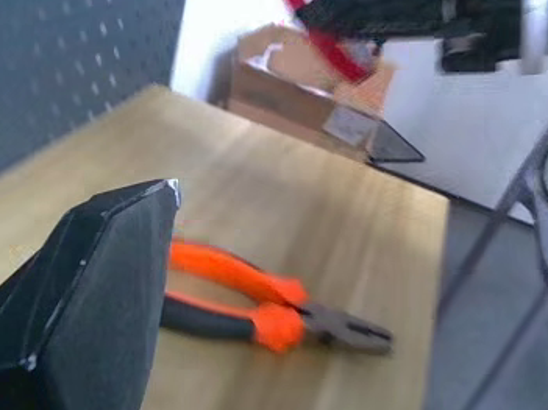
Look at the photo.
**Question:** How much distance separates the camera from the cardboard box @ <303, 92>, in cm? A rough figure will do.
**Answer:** I'd estimate 104 centimeters.

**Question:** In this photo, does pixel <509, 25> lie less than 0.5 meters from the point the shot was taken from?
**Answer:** Yes.

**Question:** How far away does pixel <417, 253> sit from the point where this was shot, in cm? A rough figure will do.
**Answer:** About 46 centimeters.

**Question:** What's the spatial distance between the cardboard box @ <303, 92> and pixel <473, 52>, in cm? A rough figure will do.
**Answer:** That's roughly 77 centimeters.

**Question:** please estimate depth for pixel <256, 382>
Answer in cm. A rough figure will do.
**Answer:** Estimated at 33 centimeters.

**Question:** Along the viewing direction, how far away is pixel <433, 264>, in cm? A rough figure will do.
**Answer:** That's 45 centimeters.

